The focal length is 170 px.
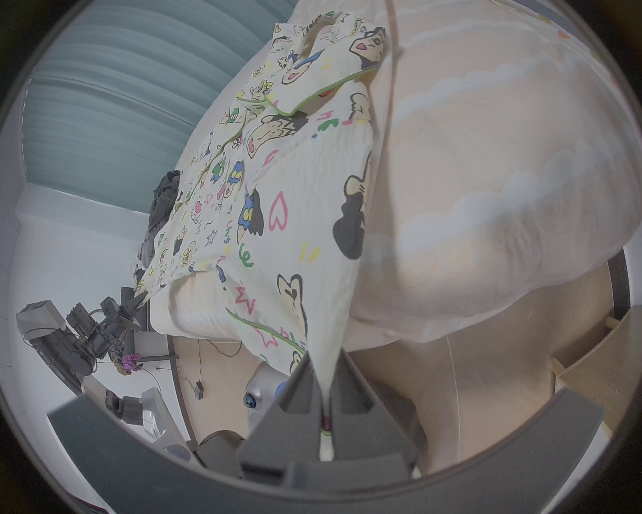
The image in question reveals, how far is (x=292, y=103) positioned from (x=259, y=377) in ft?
1.759

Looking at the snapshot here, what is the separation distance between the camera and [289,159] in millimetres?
95

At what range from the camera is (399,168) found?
0.271 ft

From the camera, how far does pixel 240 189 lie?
175mm

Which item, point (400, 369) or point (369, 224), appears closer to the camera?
point (369, 224)

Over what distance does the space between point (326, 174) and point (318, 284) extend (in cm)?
5.2

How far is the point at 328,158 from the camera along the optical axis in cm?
8.1

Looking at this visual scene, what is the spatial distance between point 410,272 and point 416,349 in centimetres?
45.3

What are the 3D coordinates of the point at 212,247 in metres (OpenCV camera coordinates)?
(-0.127, -0.012, 0.184)

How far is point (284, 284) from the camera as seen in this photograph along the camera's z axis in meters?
0.097

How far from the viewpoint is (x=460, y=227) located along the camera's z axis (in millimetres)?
66

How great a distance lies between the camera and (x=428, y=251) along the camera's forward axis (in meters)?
0.074

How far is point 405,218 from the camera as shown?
0.262 ft

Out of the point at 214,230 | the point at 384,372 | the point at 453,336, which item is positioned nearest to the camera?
the point at 214,230

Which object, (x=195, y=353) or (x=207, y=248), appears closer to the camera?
(x=207, y=248)

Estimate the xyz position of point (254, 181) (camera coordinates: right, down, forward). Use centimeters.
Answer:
(-4.8, -5.5, 11.7)

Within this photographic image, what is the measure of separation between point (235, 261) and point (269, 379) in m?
0.377

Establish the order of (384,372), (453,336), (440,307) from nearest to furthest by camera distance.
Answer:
(440,307)
(453,336)
(384,372)

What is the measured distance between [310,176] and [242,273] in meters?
0.093

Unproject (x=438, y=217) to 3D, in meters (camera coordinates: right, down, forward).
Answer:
(0.056, -0.019, 0.071)

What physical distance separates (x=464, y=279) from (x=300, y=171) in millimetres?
101

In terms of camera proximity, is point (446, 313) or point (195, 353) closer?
point (446, 313)

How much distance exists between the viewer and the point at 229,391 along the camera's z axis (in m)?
0.893
